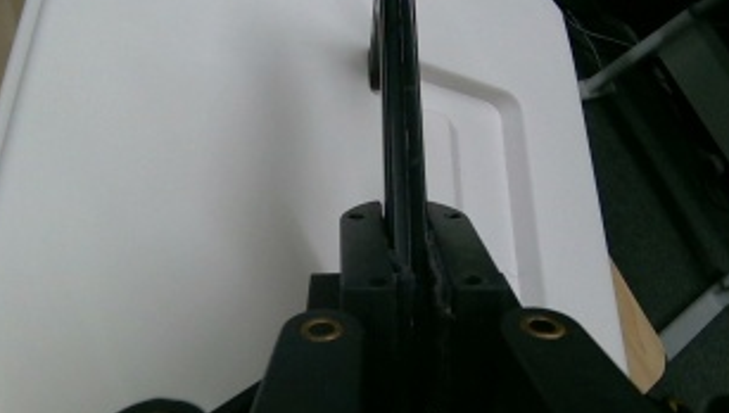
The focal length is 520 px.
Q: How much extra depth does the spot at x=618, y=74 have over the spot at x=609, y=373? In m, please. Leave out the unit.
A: 1.57
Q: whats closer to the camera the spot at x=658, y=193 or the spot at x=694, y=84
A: spot at x=694, y=84
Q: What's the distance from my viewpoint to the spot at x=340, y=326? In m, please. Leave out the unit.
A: 0.07
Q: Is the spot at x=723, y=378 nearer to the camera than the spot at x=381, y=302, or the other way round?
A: spot at x=381, y=302
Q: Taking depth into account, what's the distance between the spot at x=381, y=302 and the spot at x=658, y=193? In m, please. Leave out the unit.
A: 1.90
